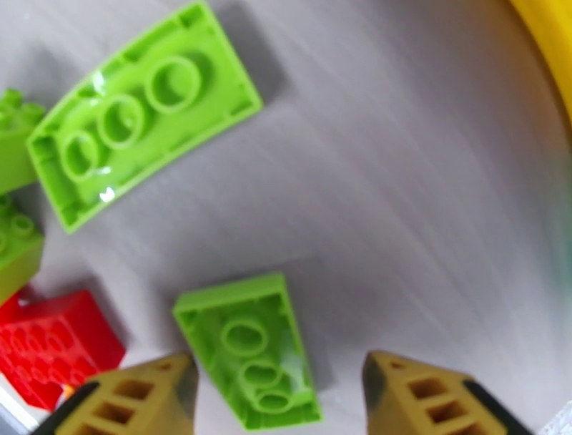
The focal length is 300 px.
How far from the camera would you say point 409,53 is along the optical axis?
6.8cm

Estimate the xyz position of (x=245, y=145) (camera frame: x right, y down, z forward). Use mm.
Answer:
(-10, -19, 75)

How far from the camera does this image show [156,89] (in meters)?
0.061

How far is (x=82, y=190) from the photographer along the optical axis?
0.070 meters

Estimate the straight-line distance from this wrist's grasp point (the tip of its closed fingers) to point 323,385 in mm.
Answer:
25

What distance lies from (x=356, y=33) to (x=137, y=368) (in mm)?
113

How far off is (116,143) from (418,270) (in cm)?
9.5

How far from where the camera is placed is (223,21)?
64mm

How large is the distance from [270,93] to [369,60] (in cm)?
2.8

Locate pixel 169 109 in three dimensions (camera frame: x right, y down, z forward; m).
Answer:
(-0.026, -0.025, 0.061)

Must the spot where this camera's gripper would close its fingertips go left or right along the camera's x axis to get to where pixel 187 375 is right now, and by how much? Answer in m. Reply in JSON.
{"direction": "left", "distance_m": 0.032}

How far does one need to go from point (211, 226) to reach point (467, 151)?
0.080 m

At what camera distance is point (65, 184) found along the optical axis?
0.068m

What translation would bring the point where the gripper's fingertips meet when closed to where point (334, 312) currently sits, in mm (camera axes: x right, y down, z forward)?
(14, -19, 2)

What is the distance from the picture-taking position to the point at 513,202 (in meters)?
0.082

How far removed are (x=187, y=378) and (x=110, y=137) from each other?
0.238ft

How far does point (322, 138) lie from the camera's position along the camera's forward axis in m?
0.075

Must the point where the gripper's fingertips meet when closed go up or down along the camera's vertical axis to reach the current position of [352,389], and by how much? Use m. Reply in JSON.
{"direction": "down", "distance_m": 0.020}

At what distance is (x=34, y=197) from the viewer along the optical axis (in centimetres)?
7.7

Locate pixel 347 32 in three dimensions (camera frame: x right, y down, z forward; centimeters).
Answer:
(1.7, -4.9, 6.6)

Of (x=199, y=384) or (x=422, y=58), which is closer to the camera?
(x=422, y=58)

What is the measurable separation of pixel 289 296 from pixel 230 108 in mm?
56

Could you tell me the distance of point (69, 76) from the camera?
6.5 cm

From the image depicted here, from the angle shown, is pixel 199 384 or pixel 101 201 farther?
pixel 199 384

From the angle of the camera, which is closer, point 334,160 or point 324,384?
point 334,160
